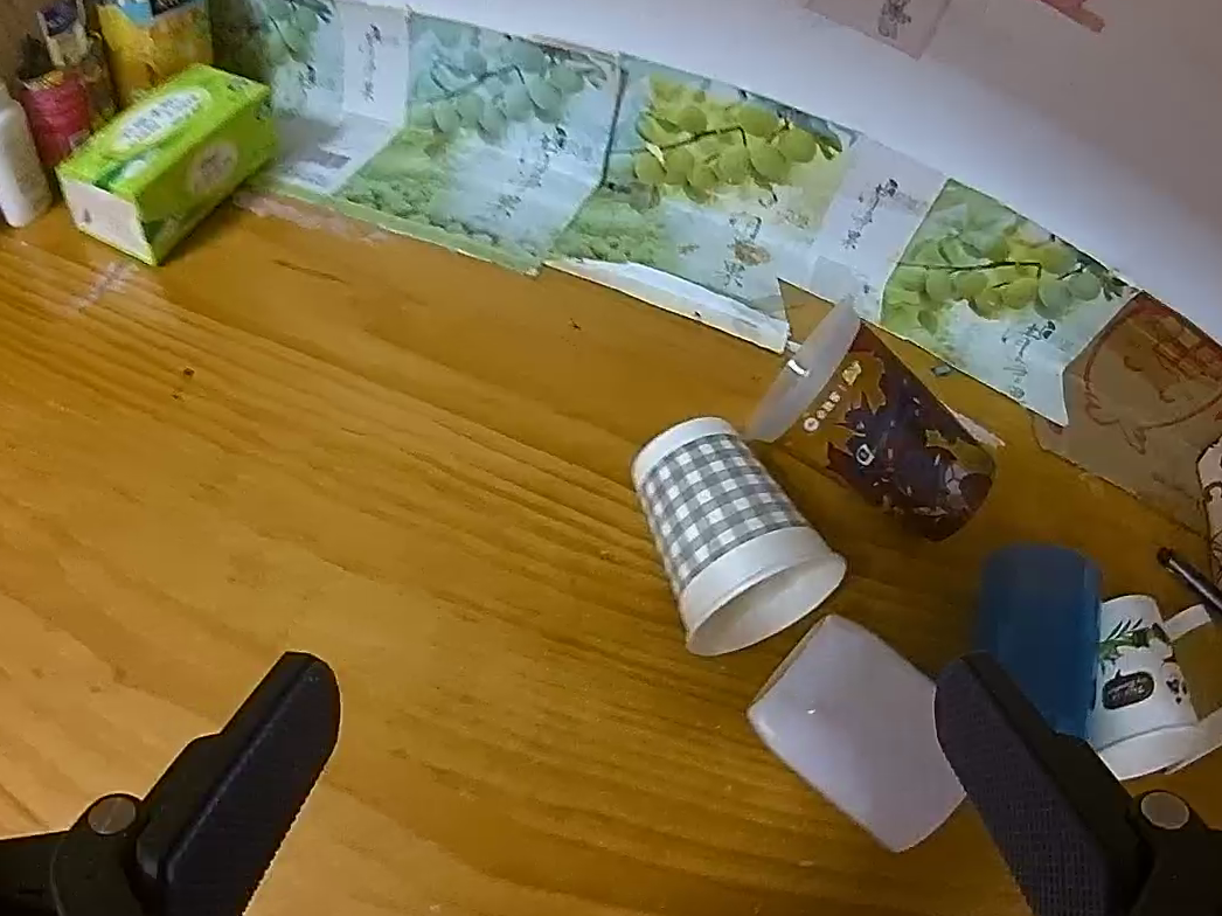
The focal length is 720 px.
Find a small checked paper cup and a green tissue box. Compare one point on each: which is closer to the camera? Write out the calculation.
Small checked paper cup: at (748, 566), depth ≈ 26.0 cm
Green tissue box: at (145, 180), depth ≈ 32.1 cm
Comparison: 26.0 < 32.1
Closer to the camera: small checked paper cup
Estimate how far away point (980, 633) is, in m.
0.308
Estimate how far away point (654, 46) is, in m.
0.381
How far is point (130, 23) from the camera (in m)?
0.334
